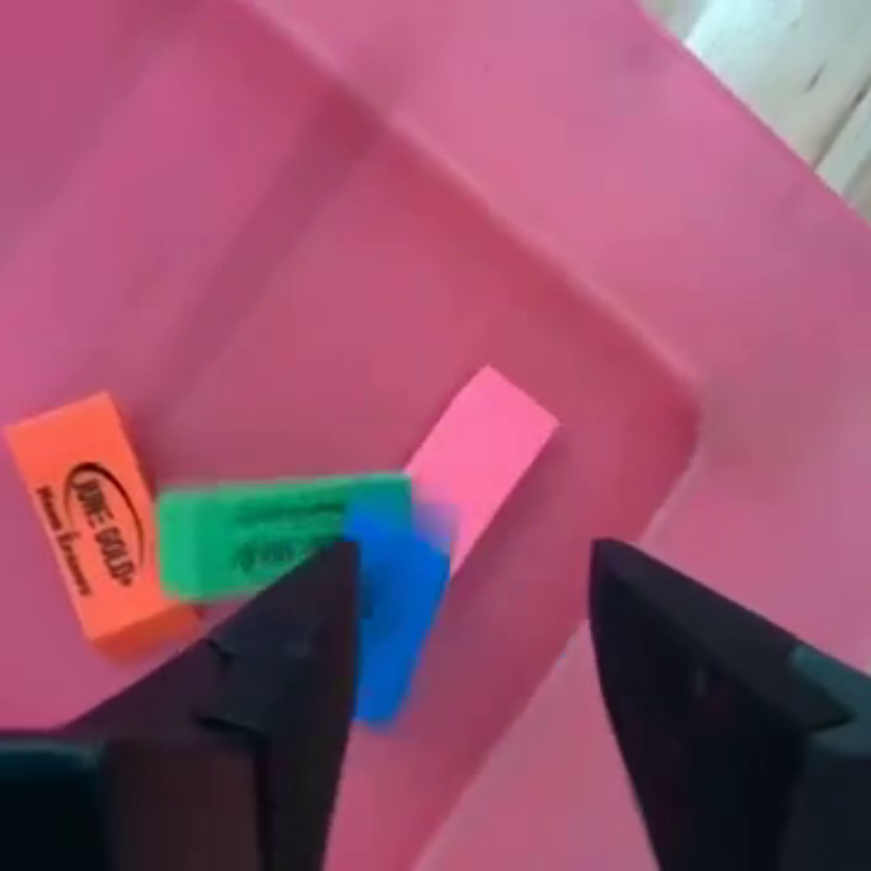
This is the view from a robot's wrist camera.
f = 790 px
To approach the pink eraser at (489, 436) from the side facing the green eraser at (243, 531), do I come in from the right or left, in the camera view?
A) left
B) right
A)
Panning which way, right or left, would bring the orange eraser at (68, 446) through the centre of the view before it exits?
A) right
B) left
B)
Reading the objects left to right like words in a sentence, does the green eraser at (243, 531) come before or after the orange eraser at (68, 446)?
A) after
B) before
A)
